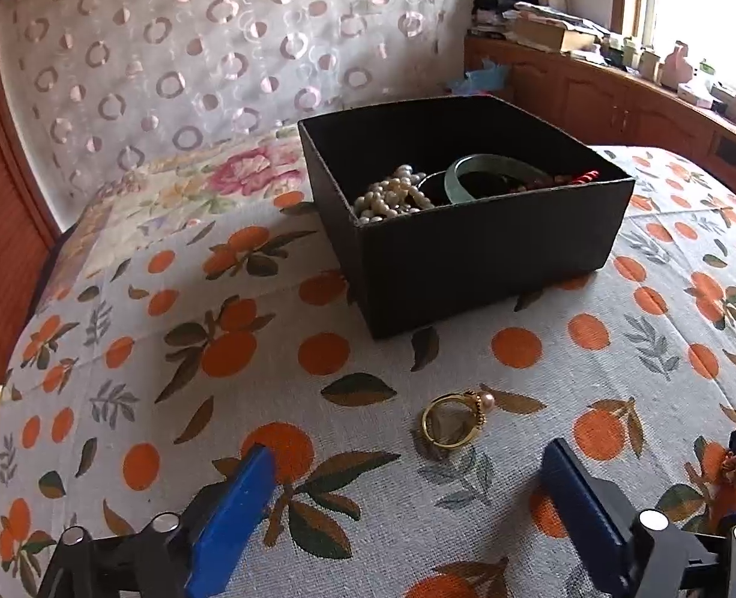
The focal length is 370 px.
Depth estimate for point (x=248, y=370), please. 5.8 inches
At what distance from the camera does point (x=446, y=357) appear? 5.5 inches
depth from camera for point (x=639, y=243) 7.2 inches
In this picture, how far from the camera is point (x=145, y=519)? 4.1 inches
